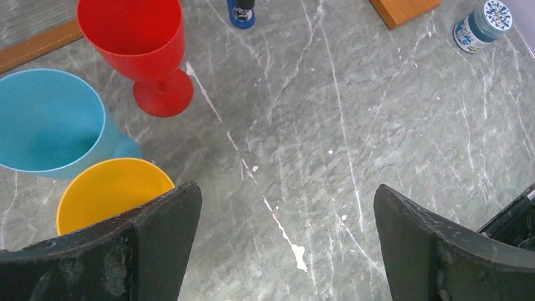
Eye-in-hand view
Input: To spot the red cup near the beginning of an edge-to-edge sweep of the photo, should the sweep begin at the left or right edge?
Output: left
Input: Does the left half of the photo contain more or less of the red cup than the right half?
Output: more
